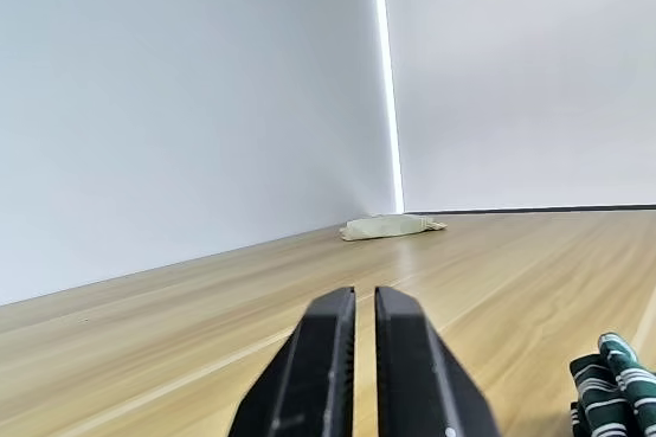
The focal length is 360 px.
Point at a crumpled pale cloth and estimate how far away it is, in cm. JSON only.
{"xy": [388, 227], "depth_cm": 75.5}
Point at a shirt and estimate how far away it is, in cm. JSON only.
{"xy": [655, 422], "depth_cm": 12.7}
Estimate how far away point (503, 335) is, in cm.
29.3
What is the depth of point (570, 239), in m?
0.552
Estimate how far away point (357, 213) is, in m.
0.939
